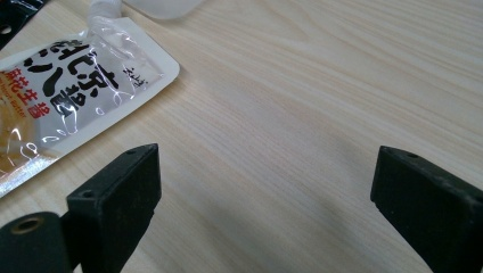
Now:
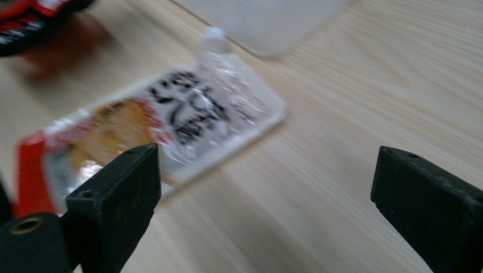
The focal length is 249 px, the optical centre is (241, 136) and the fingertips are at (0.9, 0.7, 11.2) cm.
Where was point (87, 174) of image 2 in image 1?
out of view
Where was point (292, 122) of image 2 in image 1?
[189, 84]
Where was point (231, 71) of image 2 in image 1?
[123, 35]
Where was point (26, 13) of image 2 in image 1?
out of view
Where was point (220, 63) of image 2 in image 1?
[110, 27]
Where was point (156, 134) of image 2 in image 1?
[27, 106]
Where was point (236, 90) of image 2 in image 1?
[128, 55]
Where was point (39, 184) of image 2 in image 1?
out of view
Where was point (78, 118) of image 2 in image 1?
out of view
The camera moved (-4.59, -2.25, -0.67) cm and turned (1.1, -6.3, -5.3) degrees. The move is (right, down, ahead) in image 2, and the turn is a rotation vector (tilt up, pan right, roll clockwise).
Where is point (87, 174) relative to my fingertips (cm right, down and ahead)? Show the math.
Same point in image 1: out of view, so can't triangulate
Depth ≈ 14.1 cm
Right of the camera = (x − centre x) × depth ÷ focal length = (87 − 241) × 14.1 ÷ 249 = -8.7 cm
Down from the camera = (y − centre y) × depth ÷ focal length = (174 − 136) × 14.1 ÷ 249 = 2.2 cm
From the fingertips = (right, down, depth) − fingertips = (-8.7, 2.2, 14.1) − (0.9, 0.7, 11.2) = (-9.6, 1.5, 2.9) cm
If I closed now, would that point be between the fingertips? no
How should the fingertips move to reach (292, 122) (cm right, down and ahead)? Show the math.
Same point in image 1: (189, 84)
Lens distortion: small
With the camera's turn undone = (189, 84) rotated by (-1.1, 6.3, 5.3) degrees = (222, 87)
Disparity in x = 222 − 292 = -70 px
Pixels from centre = 222 − 241 = -19 px
Depth = (focal length × move right − pixels from centre × move ahead) ÷ disparity = (249 × (-4.59) − (-19) × (-0.67)) ÷ (-70) = (-1142.91 − 12.73) ÷ (-70) = -1155.64 ÷ (-70) = 16.5 cm
Right of the camera = (x − centre x) × depth ÷ focal length = (292 − 241) × 16.5 ÷ 249 = 3.4 cm
Down from the camera = (y − centre y) × depth ÷ focal length = (122 − 136) × 16.5 ÷ 249 = -0.9 cm
From the fingertips = (right, down, depth) − fingertips = (3.4, -0.9, 16.5) − (0.9, 0.7, 11.2) = (2.5, -1.6, 5.3) cm
If I closed now, would that point be between the fingertips? no
